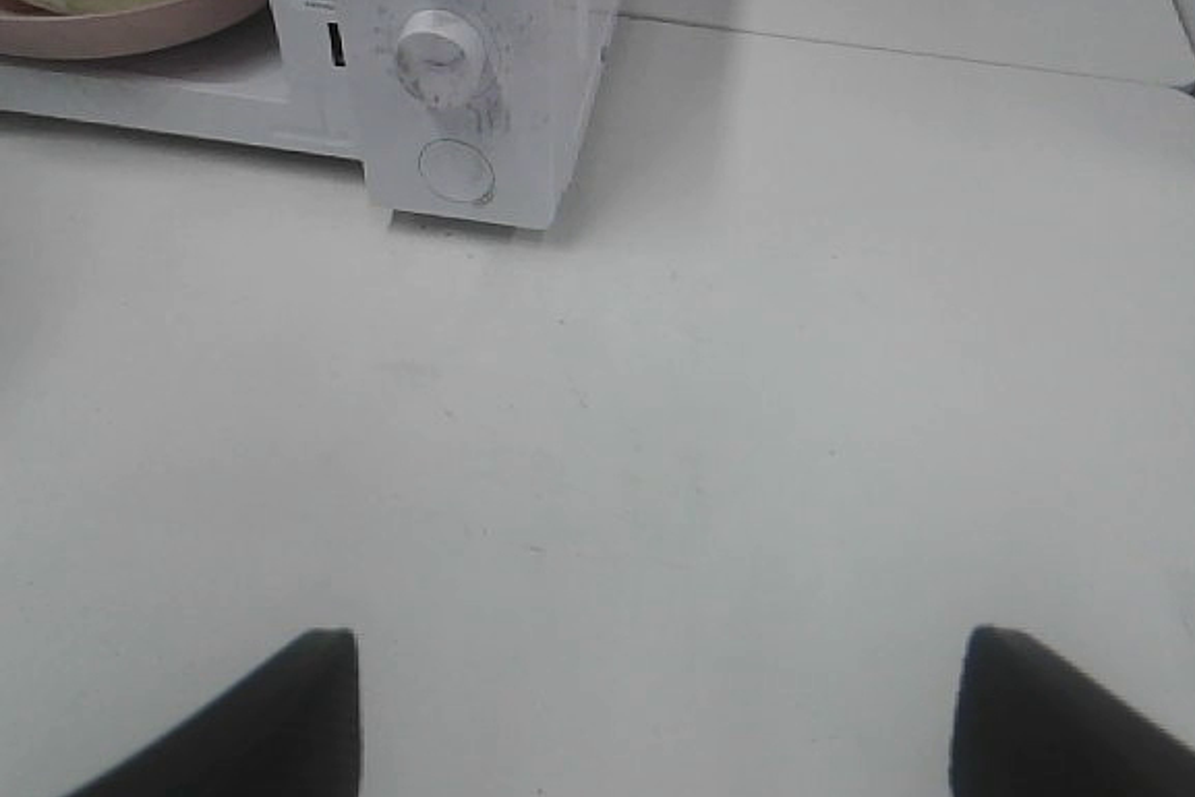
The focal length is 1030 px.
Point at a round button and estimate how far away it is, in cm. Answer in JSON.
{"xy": [458, 172], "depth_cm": 49.6}
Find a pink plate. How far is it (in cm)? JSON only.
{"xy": [34, 34], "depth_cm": 49.5}
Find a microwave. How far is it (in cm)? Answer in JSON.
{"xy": [452, 85], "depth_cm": 44.1}
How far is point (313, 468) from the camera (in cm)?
43.8
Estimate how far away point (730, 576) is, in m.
0.417
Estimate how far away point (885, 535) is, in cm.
43.6
